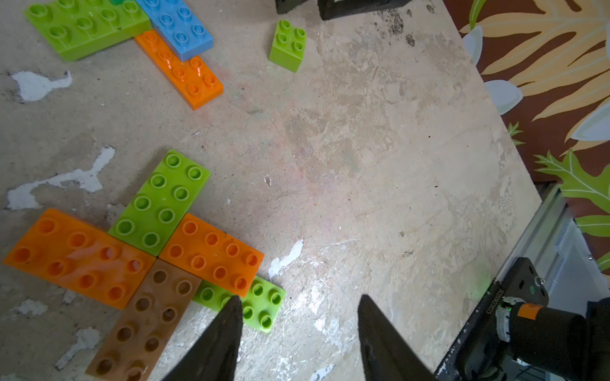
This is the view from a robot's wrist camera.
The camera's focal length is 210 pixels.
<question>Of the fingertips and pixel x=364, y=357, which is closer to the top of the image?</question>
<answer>The fingertips</answer>
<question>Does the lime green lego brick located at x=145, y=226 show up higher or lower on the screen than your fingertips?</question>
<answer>Higher</answer>
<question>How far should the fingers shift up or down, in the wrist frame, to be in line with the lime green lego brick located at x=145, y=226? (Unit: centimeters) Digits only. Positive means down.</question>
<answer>-0.2</answer>
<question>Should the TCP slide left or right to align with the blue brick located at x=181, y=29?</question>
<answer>left</answer>
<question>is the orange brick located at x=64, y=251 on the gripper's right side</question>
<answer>No</answer>
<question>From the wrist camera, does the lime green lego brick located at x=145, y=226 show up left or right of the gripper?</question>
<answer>left</answer>
